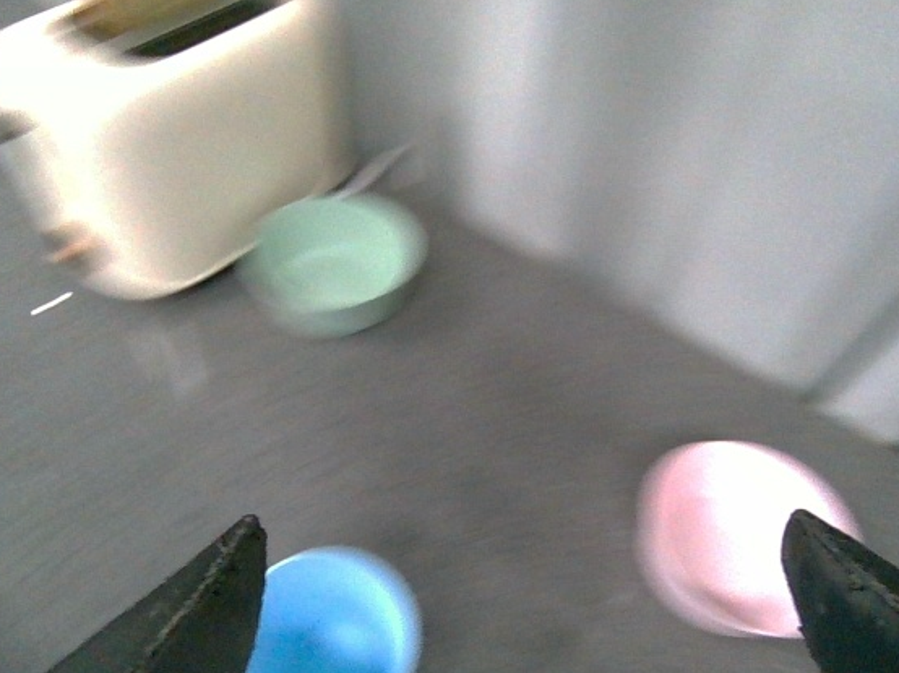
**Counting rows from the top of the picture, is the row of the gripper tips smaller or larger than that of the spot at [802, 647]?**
smaller

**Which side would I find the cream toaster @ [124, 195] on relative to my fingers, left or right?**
left

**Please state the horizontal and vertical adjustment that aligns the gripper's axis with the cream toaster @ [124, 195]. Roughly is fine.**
241 millimeters left, then 35 millimeters down

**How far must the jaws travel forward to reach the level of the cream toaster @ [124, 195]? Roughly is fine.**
361 millimeters

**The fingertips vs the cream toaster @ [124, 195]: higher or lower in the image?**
lower

